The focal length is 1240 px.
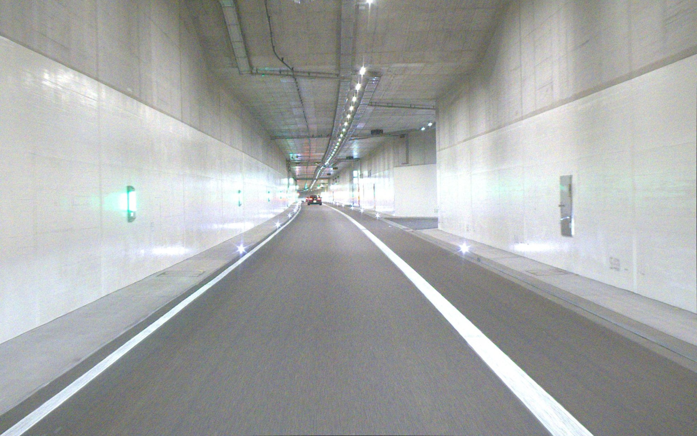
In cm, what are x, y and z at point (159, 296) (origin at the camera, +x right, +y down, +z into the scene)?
(-263, 116, 1748)

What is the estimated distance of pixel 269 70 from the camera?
115ft

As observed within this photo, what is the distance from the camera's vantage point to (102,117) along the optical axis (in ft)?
55.7

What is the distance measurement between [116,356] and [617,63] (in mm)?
10540

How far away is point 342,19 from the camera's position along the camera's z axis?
30.4 meters

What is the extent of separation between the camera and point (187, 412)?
857cm

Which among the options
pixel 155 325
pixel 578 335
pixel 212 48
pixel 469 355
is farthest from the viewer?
pixel 212 48

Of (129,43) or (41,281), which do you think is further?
(129,43)

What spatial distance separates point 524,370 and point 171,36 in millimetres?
15326

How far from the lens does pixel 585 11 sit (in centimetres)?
2135

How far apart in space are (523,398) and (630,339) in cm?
374

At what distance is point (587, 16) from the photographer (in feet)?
69.7

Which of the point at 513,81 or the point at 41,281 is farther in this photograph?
the point at 513,81

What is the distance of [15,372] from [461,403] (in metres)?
3.80

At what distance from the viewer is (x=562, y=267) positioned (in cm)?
2265

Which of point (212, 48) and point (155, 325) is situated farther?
point (212, 48)

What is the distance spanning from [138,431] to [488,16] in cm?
2386

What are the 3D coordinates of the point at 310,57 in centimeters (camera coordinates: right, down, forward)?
(-97, -419, 3359)

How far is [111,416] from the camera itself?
849cm

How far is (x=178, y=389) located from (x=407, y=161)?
2654 inches

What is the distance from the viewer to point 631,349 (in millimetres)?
11684

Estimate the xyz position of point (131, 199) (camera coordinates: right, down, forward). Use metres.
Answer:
(-3.32, -0.22, 19.25)

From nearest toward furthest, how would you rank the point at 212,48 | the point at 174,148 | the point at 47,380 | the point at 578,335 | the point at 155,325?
the point at 47,380 < the point at 578,335 < the point at 155,325 < the point at 174,148 < the point at 212,48
